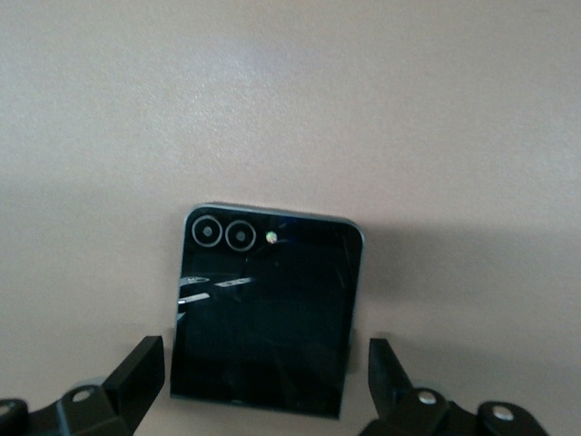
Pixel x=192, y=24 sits 14.8 cm from the camera.
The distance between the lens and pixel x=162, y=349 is 15.0 cm.
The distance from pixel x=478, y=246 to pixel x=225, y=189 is 11.2 cm.
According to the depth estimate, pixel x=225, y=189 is 15.3 cm from the camera.
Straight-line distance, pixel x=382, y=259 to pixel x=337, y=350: 4.3 cm.
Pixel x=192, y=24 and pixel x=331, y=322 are 13.8 cm apart.
